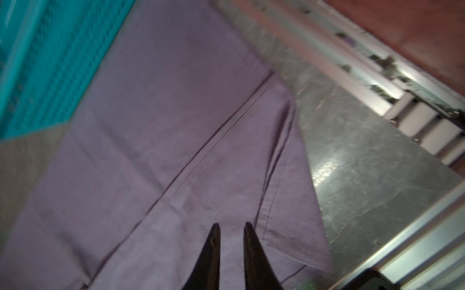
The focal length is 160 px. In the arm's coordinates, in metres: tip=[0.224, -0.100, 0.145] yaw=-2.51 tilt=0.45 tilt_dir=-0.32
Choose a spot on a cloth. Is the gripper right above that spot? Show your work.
Cloth: pixel (181, 153)
Spot straight below the gripper: (254, 169)
Offset right in the picture: about -0.107 m
Offset up in the picture: about 0.016 m
Picture right, in the arm's axes = (cos(yaw), sin(yaw)) = (cos(-2.51), sin(-2.51)) = (-0.807, -0.590)
Picture up, in the arm's axes = (-sin(yaw), cos(yaw)) = (0.590, -0.807)
Move = offset right * picture right + offset up * picture up = -0.107 * (-0.807, -0.590) + 0.016 * (0.590, -0.807) = (0.096, 0.050) m
Goal = tip + move = (0.224, -0.100) + (0.096, 0.050) = (0.320, -0.050) m
Distance to move = sqrt(0.096^2 + 0.050^2) = 0.108 m
Lined up (within 0.02 m)? 0.108 >= 0.02, so no
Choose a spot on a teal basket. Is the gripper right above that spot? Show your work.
Teal basket: pixel (57, 35)
Spot straight below the gripper: (254, 169)
Offset right in the picture: about -0.213 m
Offset up in the picture: about 0.151 m
Picture right, in the arm's axes = (cos(yaw), sin(yaw)) = (cos(-2.51), sin(-2.51)) = (-0.807, -0.590)
Picture up, in the arm's axes = (-sin(yaw), cos(yaw)) = (0.590, -0.807)
Move = offset right * picture right + offset up * picture up = -0.213 * (-0.807, -0.590) + 0.151 * (0.590, -0.807) = (0.261, 0.004) m
Goal = tip + move = (0.224, -0.100) + (0.261, 0.004) = (0.485, -0.096) m
Distance to move = sqrt(0.261^2 + 0.004^2) = 0.261 m
Lined up (within 0.02 m)? 0.261 >= 0.02, so no
